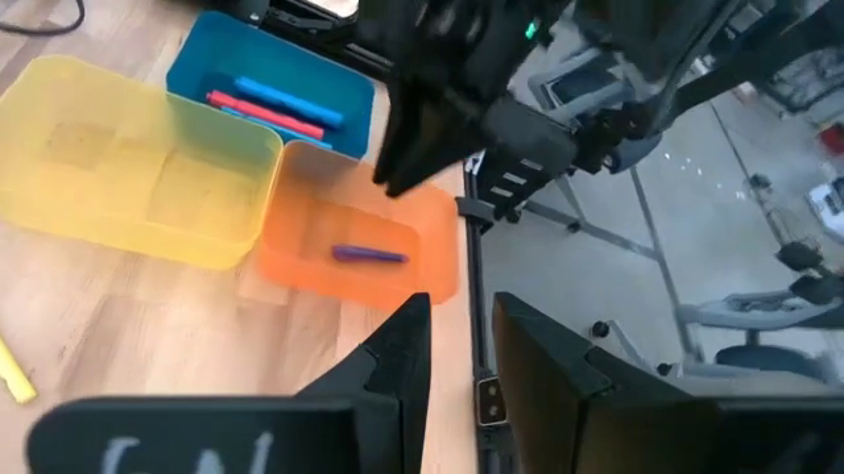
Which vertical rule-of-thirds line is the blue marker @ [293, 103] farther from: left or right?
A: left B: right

B: right

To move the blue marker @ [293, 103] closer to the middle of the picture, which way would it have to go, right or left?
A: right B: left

A: right

